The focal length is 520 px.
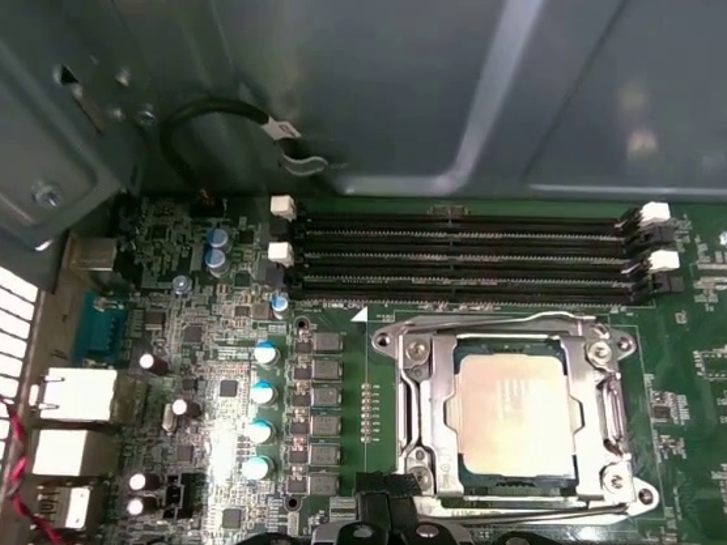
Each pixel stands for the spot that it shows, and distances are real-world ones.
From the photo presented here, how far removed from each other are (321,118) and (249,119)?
0.082 feet

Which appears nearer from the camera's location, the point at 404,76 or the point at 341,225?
the point at 404,76

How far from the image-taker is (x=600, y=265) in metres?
0.210

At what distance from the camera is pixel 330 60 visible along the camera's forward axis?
15.9 centimetres

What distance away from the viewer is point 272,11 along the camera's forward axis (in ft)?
0.465

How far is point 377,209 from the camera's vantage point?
222 millimetres

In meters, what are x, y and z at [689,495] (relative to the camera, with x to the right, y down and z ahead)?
(0.118, 0.081, 0.183)

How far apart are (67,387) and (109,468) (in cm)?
3.4

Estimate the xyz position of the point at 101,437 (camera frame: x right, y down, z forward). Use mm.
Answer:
(-89, 56, 170)

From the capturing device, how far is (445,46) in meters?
0.152

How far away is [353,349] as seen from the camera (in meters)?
0.200

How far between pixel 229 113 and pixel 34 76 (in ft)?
0.191

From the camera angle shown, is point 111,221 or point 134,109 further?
point 111,221

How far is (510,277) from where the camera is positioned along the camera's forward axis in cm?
21.0

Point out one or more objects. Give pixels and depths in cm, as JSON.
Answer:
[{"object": "thin metal lever", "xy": [498, 320], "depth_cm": 20.1}, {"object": "cpu cover", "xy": [419, 408], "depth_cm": 18.8}]

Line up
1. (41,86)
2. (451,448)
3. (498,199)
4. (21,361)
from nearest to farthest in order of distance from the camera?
(41,86), (21,361), (451,448), (498,199)

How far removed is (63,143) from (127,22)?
0.037 m

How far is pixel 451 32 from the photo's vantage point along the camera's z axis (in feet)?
0.483
